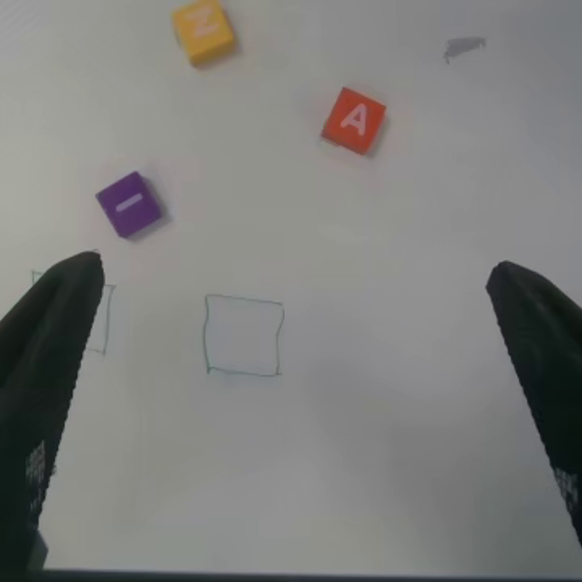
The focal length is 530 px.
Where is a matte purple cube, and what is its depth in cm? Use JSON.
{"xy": [126, 201], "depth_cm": 31.6}
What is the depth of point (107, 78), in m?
0.33
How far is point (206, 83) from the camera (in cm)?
33.2
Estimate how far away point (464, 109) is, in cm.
33.8
